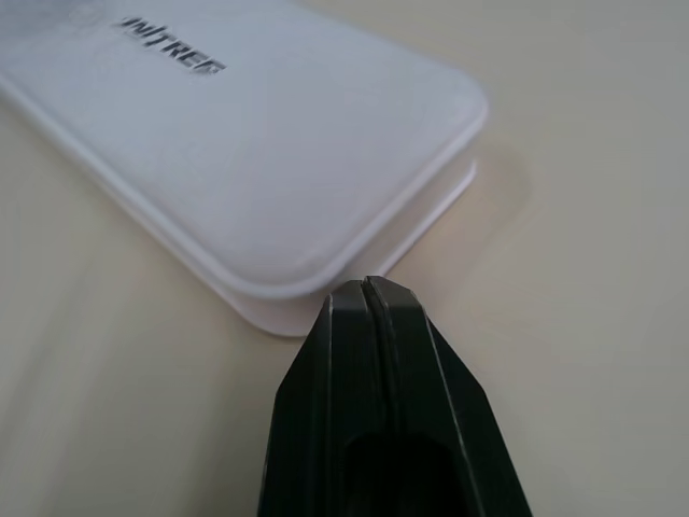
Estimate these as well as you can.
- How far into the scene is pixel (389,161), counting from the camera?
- ~0.100 metres
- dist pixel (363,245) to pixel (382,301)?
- ~0.020 metres
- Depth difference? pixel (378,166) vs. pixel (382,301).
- ~0.026 metres
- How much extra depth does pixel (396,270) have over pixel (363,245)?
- ~0.028 metres
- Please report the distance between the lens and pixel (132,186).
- ~0.105 metres
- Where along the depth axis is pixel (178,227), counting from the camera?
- ~0.097 metres
